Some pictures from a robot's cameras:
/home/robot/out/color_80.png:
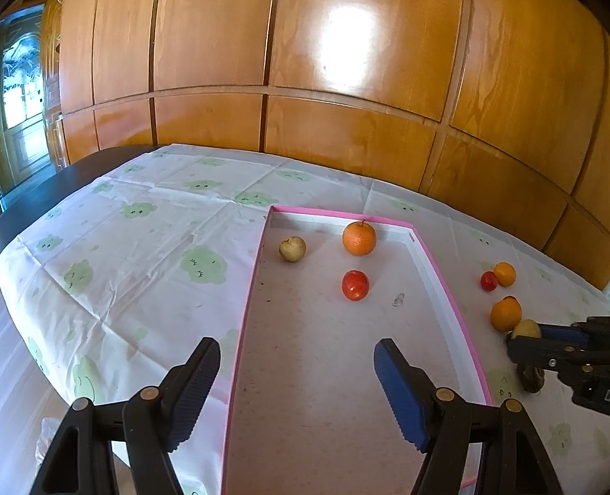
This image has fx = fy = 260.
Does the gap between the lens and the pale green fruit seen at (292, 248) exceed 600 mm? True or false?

False

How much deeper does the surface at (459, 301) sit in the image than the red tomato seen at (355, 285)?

That's about 38 mm.

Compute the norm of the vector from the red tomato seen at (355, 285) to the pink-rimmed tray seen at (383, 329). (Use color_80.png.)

They're about 47 mm apart.

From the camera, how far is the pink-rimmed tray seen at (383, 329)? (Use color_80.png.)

216 mm or so.

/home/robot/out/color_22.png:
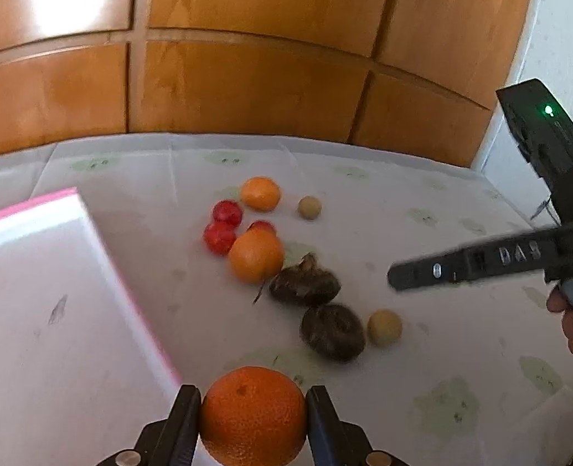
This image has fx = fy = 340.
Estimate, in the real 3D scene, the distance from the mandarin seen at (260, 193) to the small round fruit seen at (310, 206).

I get 53 mm.

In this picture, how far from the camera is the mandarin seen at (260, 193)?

Roughly 332 mm.

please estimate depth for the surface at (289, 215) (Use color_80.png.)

It's roughly 313 mm from the lens.

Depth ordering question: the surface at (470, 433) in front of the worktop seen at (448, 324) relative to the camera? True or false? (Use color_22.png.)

True

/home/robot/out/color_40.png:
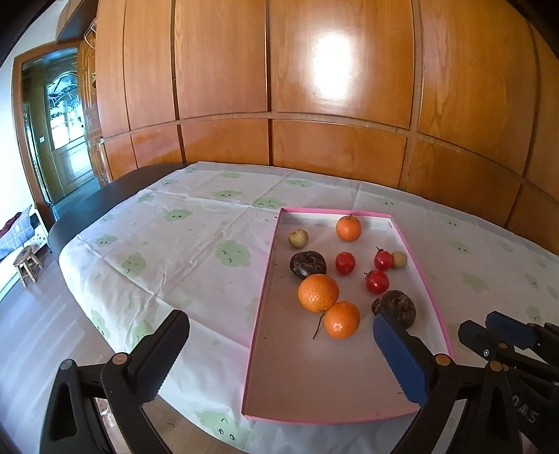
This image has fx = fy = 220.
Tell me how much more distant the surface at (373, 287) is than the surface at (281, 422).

by 122 mm

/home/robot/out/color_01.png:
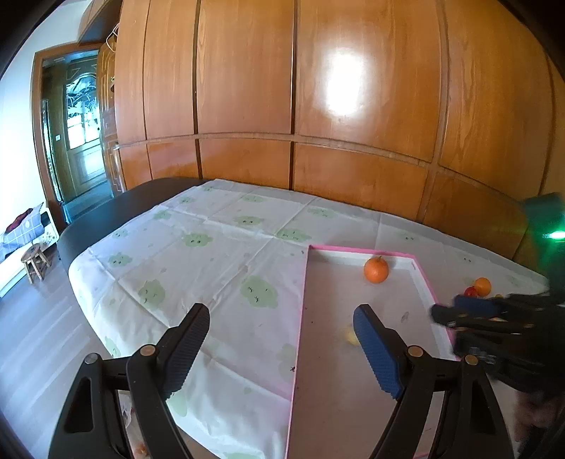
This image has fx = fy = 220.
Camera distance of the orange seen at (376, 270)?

That's 286 mm.

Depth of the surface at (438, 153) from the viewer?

Approximately 388 mm.

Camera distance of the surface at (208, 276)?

Roughly 316 mm from the viewpoint.

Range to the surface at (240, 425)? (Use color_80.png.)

Looks like 135 mm.

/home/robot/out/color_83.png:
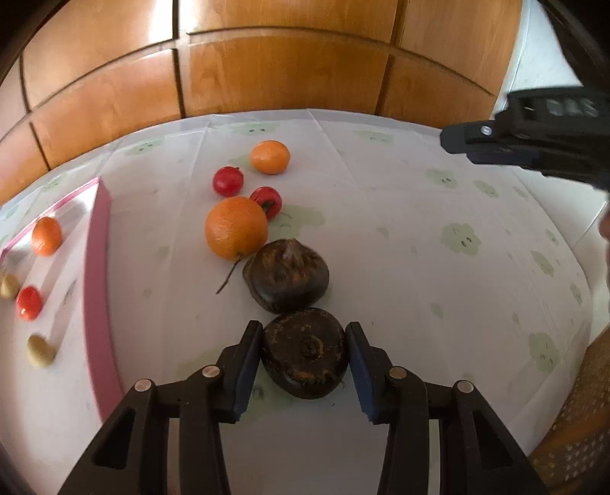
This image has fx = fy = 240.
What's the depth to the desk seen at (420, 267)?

Estimated at 168 mm.

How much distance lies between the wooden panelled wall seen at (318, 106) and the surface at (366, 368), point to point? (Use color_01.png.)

They're about 560 mm apart.

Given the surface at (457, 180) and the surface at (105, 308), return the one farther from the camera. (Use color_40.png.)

It would be the surface at (457, 180).

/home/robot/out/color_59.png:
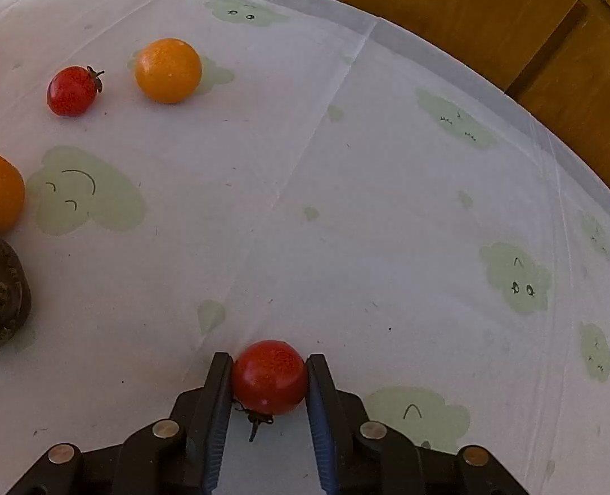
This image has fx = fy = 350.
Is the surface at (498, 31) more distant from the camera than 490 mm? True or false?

False

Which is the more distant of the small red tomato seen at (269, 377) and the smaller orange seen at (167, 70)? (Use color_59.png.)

It's the smaller orange.

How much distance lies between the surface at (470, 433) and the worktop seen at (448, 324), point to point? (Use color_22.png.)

Roughly 106 mm.

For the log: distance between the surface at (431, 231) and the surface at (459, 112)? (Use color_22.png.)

412 mm

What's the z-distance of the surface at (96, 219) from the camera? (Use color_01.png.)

It's roughly 496 mm from the lens.

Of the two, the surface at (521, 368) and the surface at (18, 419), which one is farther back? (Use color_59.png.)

The surface at (521, 368), by depth.

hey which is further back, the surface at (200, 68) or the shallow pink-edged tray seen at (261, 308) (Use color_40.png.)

The surface at (200, 68) is the farther one.

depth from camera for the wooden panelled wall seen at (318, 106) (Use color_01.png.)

467 mm, roughly.

